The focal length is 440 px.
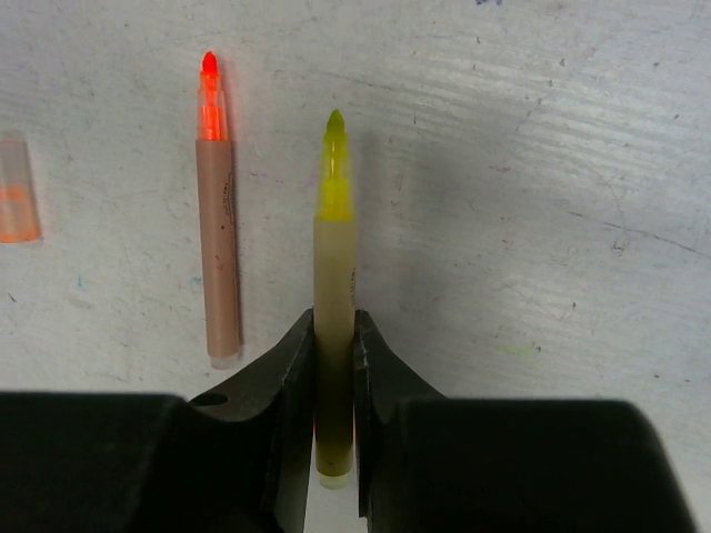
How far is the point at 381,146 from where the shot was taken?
134 mm

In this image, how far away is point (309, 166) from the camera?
141 millimetres

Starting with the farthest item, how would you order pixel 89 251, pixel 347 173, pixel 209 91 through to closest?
pixel 89 251, pixel 209 91, pixel 347 173

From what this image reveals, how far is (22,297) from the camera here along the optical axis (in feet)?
0.612

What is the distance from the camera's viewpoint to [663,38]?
0.359 feet

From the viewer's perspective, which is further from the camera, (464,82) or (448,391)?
(448,391)

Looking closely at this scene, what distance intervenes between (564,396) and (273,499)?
0.109 metres

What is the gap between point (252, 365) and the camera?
9.6cm

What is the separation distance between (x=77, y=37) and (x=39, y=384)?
151 mm

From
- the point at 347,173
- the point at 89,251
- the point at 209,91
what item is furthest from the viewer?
the point at 89,251

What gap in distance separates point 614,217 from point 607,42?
0.152 feet

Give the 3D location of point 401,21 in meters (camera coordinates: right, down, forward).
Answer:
(0.013, -0.072, 0.123)

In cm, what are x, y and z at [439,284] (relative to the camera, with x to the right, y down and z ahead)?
(2.7, 0.4, 14.1)

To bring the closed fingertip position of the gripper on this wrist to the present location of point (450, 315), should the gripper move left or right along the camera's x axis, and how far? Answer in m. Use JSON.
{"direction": "right", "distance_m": 0.037}

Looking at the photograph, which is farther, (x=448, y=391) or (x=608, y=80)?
(x=448, y=391)

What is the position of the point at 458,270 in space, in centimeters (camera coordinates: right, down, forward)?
(3.2, -0.1, 13.8)

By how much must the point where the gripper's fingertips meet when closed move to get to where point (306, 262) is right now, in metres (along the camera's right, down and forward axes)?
(-0.011, -0.020, 0.000)

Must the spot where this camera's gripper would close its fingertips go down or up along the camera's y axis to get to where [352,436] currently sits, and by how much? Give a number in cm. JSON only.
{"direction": "down", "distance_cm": 3.0}

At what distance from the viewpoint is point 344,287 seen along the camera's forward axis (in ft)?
0.379

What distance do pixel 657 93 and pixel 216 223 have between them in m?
0.133

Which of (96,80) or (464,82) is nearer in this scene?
(464,82)

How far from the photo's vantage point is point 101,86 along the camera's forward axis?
151 mm

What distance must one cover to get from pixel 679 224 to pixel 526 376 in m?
0.062

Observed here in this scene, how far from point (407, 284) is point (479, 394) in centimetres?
4.5

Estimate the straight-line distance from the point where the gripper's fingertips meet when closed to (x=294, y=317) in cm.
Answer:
1.7

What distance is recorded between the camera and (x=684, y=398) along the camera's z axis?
0.131 metres

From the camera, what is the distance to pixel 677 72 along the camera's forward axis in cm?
11.1
